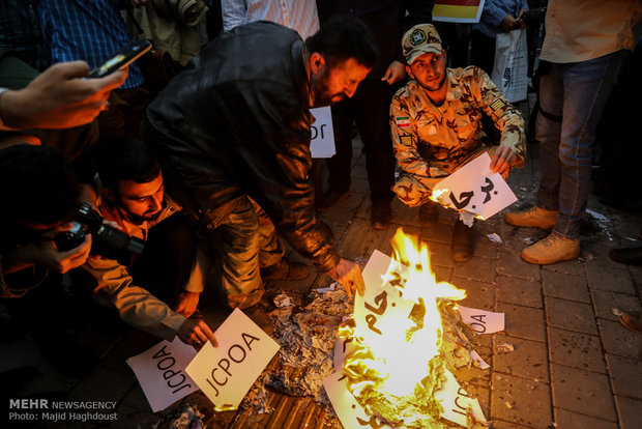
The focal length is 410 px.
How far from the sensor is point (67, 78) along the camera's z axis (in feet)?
5.12

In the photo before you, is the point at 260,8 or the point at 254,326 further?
the point at 260,8

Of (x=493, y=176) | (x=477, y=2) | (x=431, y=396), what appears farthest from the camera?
(x=477, y=2)

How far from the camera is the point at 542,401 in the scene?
8.27 feet

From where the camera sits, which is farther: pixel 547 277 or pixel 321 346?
pixel 547 277

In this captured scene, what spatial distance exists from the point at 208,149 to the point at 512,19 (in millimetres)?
4189

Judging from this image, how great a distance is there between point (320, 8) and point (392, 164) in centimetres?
158

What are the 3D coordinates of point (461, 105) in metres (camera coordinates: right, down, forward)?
(1.20, -0.93, 3.48)

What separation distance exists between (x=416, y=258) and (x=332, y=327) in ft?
2.63

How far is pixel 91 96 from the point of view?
5.16 ft

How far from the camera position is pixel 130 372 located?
2830 millimetres

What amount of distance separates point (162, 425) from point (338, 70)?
2.32m

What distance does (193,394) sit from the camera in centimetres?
268

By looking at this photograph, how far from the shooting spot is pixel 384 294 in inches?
107

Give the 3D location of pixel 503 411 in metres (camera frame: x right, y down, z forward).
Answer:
(1.11, 1.19, 2.47)

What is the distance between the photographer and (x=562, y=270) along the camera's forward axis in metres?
3.52

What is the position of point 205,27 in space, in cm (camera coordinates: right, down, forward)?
(-124, -201, 438)

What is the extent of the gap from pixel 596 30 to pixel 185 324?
3.50 meters

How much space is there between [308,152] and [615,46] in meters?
2.42

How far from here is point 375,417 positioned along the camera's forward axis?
241 centimetres

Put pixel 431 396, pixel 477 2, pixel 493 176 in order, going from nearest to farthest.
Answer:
pixel 431 396 → pixel 493 176 → pixel 477 2

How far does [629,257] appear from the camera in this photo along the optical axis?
11.6 feet
